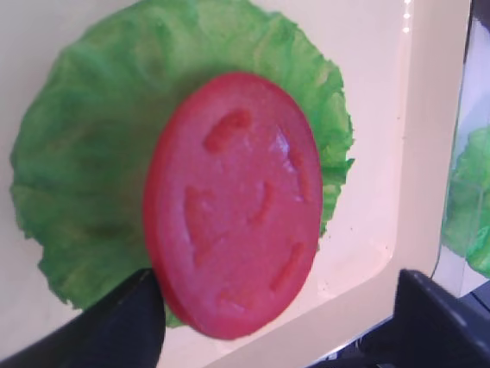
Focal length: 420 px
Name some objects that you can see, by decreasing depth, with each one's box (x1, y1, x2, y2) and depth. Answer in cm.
green toy lettuce leaf: [11, 0, 352, 308]; 12.3 cm
red toy tomato slice: [143, 73, 322, 339]; 11.9 cm

